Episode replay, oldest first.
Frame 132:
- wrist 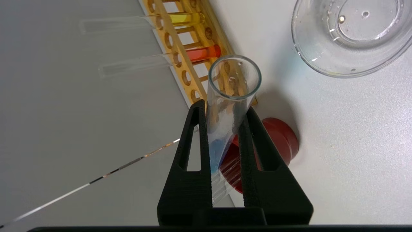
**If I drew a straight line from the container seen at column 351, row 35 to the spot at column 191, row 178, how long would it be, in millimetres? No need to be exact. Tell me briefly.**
203 mm or so.

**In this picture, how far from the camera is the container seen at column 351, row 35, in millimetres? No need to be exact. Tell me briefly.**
It's 189 mm away.

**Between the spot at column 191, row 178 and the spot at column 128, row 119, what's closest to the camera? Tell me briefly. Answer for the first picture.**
It looks like the spot at column 191, row 178 is nearer.

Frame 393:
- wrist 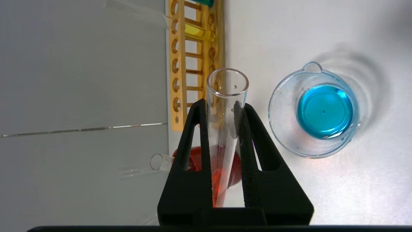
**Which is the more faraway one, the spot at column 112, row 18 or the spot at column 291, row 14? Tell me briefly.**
The spot at column 112, row 18, it's more distant.

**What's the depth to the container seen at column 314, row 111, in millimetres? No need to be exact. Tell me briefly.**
I'd say 237 mm.

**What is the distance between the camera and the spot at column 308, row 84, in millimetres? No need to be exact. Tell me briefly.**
About 240 mm.

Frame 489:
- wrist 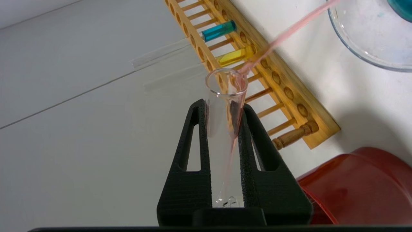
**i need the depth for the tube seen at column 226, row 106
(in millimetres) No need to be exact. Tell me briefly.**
Approximately 107 mm.

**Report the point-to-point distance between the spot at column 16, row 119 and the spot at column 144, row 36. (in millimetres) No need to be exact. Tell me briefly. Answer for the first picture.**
Somewhere around 301 mm.

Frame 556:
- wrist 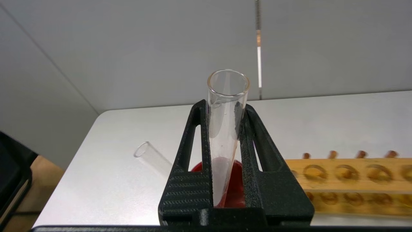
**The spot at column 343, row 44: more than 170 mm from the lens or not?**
Yes

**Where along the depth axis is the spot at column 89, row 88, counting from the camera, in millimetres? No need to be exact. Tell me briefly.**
467 mm or so.

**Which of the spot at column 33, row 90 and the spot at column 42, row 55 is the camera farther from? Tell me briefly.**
I think the spot at column 33, row 90.

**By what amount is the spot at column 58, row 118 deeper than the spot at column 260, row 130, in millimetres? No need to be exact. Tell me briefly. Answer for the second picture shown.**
Roughly 294 mm.

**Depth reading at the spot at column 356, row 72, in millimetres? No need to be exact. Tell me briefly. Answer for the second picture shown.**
204 mm.

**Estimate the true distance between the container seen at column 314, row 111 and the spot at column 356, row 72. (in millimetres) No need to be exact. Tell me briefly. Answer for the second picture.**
Close to 56 mm.

